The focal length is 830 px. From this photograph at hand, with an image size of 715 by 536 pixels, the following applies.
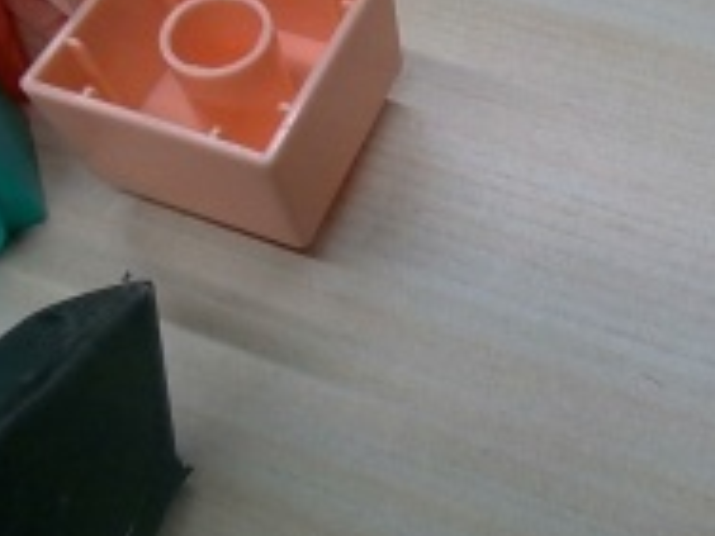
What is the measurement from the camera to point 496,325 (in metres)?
0.103

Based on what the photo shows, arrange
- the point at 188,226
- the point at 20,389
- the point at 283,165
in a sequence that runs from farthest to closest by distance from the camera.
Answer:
the point at 188,226
the point at 283,165
the point at 20,389

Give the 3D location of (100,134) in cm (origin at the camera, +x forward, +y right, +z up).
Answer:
(10.2, -2.9, 1.6)

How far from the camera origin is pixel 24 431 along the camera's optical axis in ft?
0.214

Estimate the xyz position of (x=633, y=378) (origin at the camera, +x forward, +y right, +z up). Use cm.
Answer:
(9.7, 3.4, -1.3)

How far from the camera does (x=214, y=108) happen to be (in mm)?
103

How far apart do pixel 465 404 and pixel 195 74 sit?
0.163ft

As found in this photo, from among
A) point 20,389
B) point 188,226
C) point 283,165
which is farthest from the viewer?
point 188,226

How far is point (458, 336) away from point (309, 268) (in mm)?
22

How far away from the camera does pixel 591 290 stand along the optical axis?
0.338 ft

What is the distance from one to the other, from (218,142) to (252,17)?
0.020m

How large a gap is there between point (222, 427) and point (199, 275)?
0.021 m

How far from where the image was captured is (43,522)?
0.068m

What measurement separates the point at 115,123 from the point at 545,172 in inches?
2.14

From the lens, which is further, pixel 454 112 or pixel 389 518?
pixel 454 112

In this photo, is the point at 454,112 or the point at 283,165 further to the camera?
the point at 454,112

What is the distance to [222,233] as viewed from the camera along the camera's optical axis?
0.115 m

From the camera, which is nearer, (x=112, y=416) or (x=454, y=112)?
(x=112, y=416)

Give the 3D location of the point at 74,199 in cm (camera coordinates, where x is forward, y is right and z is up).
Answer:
(12.1, -3.8, 0.9)

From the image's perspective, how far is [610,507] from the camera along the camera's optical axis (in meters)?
0.091

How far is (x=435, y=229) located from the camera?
110 millimetres

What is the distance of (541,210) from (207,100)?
0.146 ft

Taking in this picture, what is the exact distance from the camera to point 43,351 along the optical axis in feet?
0.238
